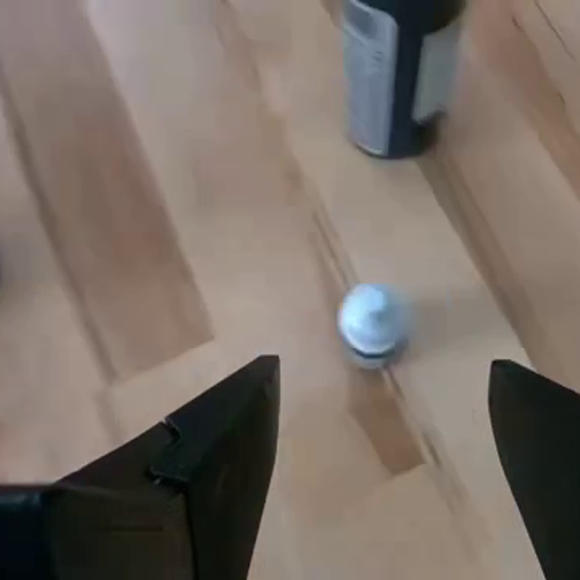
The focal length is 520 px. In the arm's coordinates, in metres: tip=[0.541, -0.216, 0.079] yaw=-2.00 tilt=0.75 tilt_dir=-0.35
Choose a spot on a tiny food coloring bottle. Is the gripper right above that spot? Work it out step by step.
Tiny food coloring bottle: at (369, 323)
Where the gripper would land: (394, 426)
Gap right in the picture ≈ -0.006 m
Gap up in the picture ≈ 0.017 m
Picture right, in the arm's axes = (cos(yaw), sin(yaw)) = (cos(-2.00), sin(-2.00)) = (-0.416, -0.909)
Picture up, in the arm's axes = (-sin(yaw), cos(yaw)) = (0.909, -0.416)
Move = gap right × picture right + gap up × picture up = -0.006 × (-0.416, -0.909) + 0.017 × (0.909, -0.416) = (0.018, -0.002) m
Goal = tip + move = (0.541, -0.216) + (0.018, -0.002) = (0.559, -0.218) m
Distance to move = √(0.018² + (-0.002)²) = 0.018 m
Lined up (within 0.02 m)? 0.018 < 0.02, so yes
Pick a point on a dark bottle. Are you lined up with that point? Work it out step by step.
Dark bottle: at (401, 73)
Where the gripper would land: (394, 426)
Gap right in the picture ≈ 0.004 m
Gap up in the picture ≈ 0.087 m
Picture right, in the arm's axes = (cos(yaw), sin(yaw)) = (cos(-2.00), sin(-2.00)) = (-0.416, -0.909)
Picture up, in the arm's axes = (-sin(yaw), cos(yaw)) = (0.909, -0.416)
Move = gap right × picture right + gap up × picture up = 0.004 × (-0.416, -0.909) + 0.087 × (0.909, -0.416) = (0.077, -0.040) m
Goal = tip + move = (0.541, -0.216) + (0.077, -0.040) = (0.618, -0.256) m
Distance to move = √(0.077² + (-0.040)²) = 0.087 m
Lined up (within 0.02 m)? 0.087 ≥ 0.02, so no
